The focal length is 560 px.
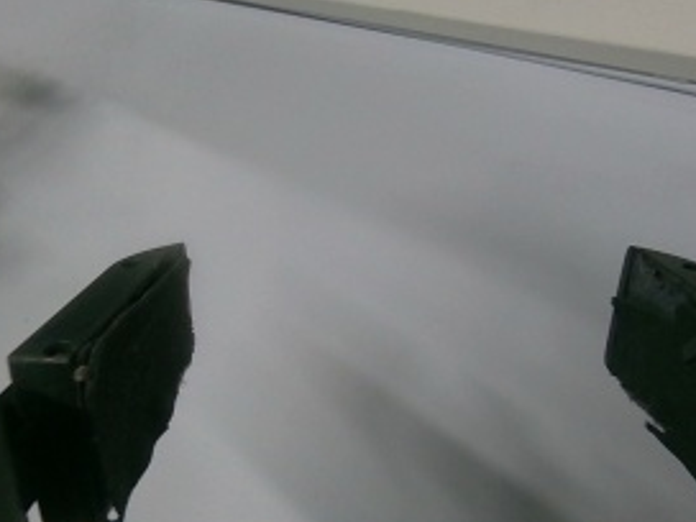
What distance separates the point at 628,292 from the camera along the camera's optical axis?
0.278 feet

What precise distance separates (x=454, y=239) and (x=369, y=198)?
0.115ft

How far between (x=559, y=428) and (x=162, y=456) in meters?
0.110

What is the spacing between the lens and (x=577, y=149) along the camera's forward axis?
17.1 centimetres

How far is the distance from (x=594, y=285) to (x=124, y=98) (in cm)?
24.3

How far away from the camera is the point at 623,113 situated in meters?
0.172

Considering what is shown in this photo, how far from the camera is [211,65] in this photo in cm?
27.0

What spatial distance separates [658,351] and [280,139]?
0.171m

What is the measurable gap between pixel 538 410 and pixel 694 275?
67 millimetres

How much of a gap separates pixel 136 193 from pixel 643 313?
0.207 meters

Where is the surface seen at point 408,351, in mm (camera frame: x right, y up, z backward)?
(17, -25, -155)

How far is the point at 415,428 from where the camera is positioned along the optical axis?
0.142 meters

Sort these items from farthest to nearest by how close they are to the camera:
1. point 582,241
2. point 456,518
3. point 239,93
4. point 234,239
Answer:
point 239,93
point 234,239
point 582,241
point 456,518

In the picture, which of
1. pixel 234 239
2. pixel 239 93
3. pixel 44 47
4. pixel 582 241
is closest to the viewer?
pixel 582 241

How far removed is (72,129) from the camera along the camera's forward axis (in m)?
0.284

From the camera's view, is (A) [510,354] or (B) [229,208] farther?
(B) [229,208]

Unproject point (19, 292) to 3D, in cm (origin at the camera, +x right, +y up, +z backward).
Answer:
(-13.6, -1.3, -22.8)

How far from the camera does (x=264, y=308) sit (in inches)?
7.07

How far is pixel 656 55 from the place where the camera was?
0.165 m

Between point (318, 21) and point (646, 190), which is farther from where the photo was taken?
point (318, 21)

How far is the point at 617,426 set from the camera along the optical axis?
4.99 inches

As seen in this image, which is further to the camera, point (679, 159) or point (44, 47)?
point (44, 47)

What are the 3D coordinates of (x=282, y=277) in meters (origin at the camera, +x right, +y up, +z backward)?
(-0.022, -0.005, -0.184)
